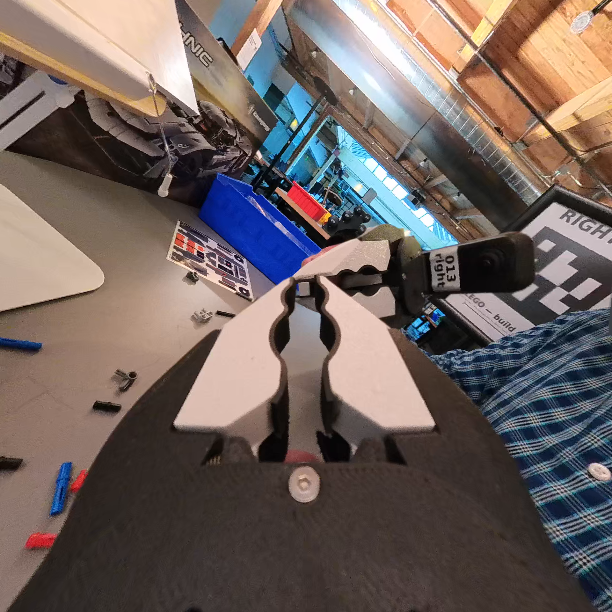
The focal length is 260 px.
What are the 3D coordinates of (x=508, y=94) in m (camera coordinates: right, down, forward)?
(2.450, -2.554, 3.105)

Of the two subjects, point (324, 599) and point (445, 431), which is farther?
point (445, 431)

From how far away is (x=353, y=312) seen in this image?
0.340 feet

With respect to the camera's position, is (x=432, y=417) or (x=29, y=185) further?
(x=29, y=185)

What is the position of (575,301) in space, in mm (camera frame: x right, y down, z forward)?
(479, -8, 456)

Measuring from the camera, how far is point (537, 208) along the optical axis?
1.656 ft

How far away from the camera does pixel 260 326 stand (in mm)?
96

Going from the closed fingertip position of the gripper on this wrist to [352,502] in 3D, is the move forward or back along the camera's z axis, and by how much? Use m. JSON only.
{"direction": "back", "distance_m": 0.105}

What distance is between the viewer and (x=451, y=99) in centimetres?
303.6

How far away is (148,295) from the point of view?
0.29 meters

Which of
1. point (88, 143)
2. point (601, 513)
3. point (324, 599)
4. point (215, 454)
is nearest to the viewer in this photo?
point (324, 599)

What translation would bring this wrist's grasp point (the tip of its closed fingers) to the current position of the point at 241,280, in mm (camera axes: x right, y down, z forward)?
(-121, -32, 328)

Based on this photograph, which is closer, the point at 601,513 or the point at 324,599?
the point at 324,599

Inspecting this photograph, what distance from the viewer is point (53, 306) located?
0.21 meters

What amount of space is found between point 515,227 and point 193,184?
26.43 inches

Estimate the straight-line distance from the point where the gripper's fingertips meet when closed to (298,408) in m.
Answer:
0.23

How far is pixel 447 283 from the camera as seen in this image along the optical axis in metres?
0.24

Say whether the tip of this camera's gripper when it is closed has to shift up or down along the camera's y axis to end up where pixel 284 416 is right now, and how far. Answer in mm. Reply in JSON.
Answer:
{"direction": "down", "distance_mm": 49}

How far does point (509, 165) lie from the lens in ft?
10.30

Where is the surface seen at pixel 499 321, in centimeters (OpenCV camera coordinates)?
(39.1, 3.1, 51.8)

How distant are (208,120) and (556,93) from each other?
4.32 meters

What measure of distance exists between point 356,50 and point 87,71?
189.38 inches

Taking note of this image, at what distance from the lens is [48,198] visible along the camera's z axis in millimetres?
292

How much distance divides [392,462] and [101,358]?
23.3cm

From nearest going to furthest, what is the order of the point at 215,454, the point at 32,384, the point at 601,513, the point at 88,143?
the point at 215,454
the point at 32,384
the point at 601,513
the point at 88,143

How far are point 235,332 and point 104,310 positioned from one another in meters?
0.22

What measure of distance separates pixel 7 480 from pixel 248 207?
49.5cm
